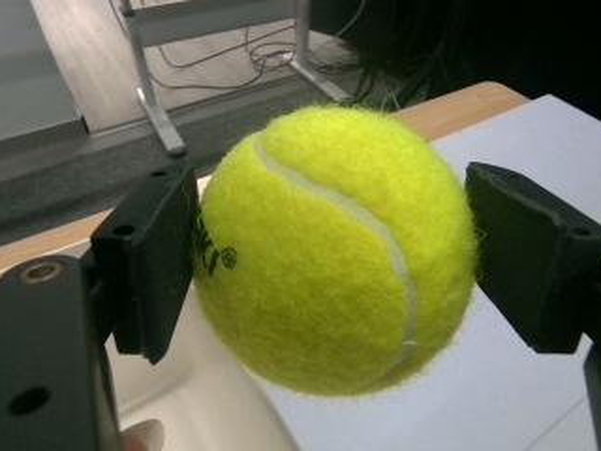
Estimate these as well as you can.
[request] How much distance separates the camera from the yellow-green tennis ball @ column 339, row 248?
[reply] approx. 8.1 cm
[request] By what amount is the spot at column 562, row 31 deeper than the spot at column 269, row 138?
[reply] approx. 105.9 cm
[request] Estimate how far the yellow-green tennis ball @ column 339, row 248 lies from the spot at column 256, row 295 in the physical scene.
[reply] approx. 2.1 cm
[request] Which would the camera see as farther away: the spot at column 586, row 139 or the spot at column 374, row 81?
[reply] the spot at column 374, row 81
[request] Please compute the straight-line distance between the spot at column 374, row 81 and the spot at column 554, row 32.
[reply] approx. 92.4 cm
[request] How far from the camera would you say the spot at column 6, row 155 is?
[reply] approx. 152.4 cm
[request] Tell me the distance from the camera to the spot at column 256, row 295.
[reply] approx. 8.8 cm
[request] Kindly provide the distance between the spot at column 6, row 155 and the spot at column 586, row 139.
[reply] approx. 178.9 cm
